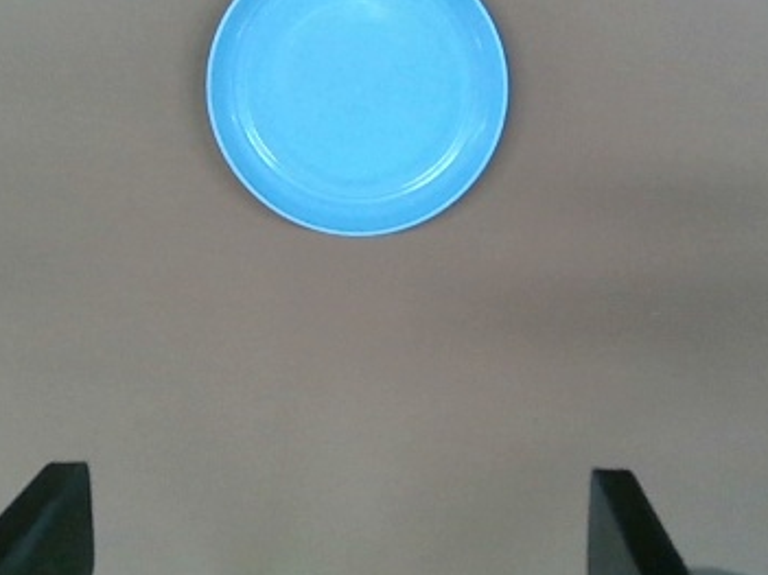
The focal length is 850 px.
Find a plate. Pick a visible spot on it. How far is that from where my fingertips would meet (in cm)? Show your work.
Where the fingertips would meet: at (347, 484), depth ≈ 16.4 cm
Plate: at (357, 62), depth ≈ 57.4 cm
Ahead = object depth - fingertip depth = 57.4 - 16.4 = 41.0 cm
Right of the fingertips ≈ -2.0 cm
Down from the fingertips ≈ -13.7 cm
Distance = sqrt(ahead^2 + right^2 + down^2) = sqrt(41.0^2 + (-2.0)^2 + (-13.7)^2) = 43.3 cm
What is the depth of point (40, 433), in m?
0.644
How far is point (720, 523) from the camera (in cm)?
68.1
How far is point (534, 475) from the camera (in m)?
0.666
